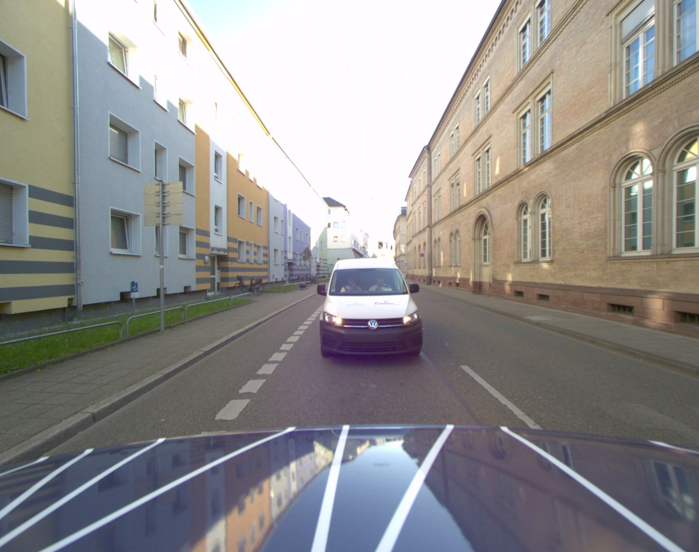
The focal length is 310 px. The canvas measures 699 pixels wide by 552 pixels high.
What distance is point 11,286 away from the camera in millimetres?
6344

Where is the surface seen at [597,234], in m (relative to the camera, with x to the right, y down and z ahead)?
(7.41, -1.26, 9.23)

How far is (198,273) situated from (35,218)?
7.00 m

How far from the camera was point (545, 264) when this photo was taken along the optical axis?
464 inches

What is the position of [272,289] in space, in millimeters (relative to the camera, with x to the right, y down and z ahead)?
(-5184, 899, 20623)

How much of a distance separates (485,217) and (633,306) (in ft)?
36.4

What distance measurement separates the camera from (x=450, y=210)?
2467cm

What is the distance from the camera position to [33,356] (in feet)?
16.5

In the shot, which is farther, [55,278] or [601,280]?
[601,280]

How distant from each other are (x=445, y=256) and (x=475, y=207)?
291 inches

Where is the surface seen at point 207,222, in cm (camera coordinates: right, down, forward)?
(-673, -252, 1442)

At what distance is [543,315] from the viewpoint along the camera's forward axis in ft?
35.1

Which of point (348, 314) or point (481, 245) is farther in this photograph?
point (481, 245)

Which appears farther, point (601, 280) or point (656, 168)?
point (601, 280)

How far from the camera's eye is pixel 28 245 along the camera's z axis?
666 centimetres

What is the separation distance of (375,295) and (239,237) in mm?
13839

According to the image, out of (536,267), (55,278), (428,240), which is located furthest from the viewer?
(428,240)

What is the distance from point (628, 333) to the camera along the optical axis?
7.67 meters

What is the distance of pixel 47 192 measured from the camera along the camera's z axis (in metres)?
7.07

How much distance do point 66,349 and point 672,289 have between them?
40.6 ft

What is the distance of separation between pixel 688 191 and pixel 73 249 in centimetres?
1451

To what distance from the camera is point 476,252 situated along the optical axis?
63.4 ft

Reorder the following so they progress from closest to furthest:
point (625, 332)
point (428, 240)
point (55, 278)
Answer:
1. point (55, 278)
2. point (625, 332)
3. point (428, 240)
